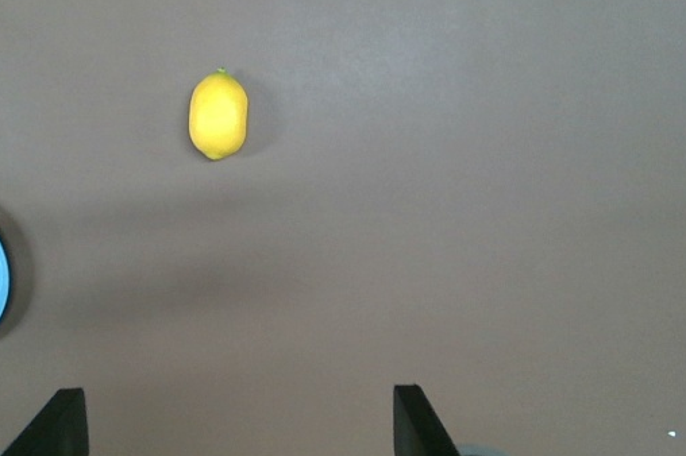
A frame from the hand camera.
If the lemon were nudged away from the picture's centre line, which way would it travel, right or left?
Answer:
Left
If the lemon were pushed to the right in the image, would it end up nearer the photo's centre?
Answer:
Yes
